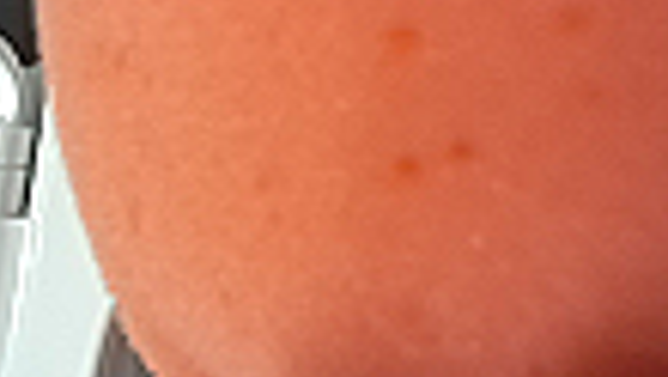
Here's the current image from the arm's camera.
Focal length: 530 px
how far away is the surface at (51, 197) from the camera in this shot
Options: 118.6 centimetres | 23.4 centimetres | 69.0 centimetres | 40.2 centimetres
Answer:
23.4 centimetres
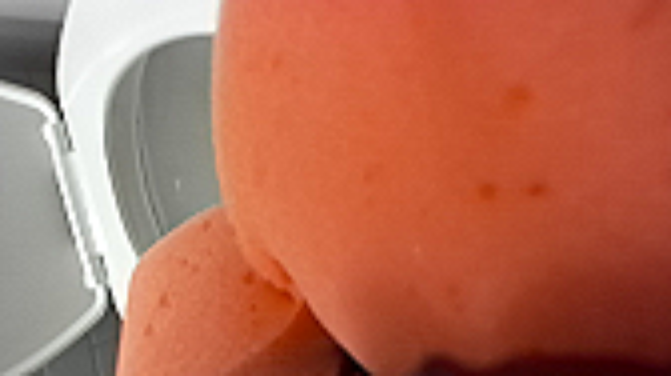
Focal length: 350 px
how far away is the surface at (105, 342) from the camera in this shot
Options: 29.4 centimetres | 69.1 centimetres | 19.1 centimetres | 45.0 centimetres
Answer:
69.1 centimetres
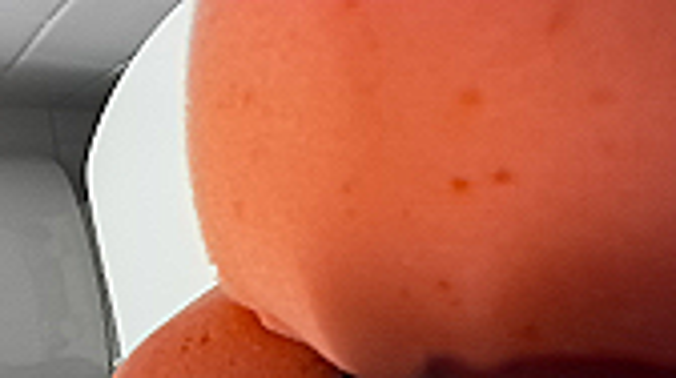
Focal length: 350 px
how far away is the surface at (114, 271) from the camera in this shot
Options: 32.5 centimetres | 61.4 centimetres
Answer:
32.5 centimetres
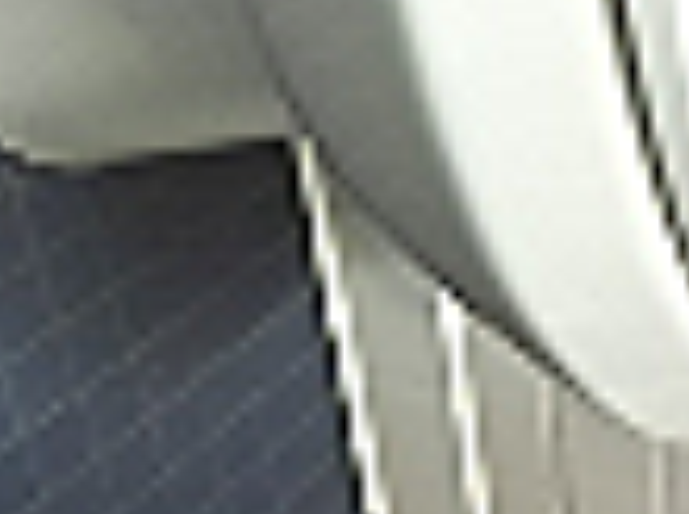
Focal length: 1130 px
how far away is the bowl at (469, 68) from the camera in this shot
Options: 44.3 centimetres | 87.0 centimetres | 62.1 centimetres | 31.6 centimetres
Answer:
31.6 centimetres
